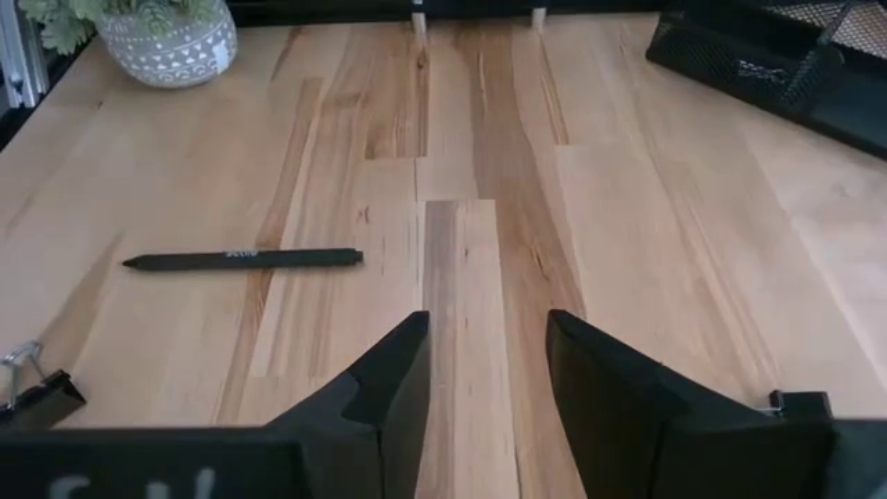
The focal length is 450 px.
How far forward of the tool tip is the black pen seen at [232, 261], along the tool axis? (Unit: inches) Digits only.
5.6

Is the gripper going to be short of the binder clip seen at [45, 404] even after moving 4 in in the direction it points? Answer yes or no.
no

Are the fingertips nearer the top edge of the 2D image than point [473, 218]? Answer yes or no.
no

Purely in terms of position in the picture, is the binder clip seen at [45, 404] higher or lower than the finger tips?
lower

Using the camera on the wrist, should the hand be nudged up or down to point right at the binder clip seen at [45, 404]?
down

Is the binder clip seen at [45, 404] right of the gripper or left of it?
left

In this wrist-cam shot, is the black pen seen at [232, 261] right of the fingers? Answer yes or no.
no

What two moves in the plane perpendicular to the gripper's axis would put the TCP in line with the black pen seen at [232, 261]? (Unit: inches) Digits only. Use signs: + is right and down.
(-5.4, 1.6)

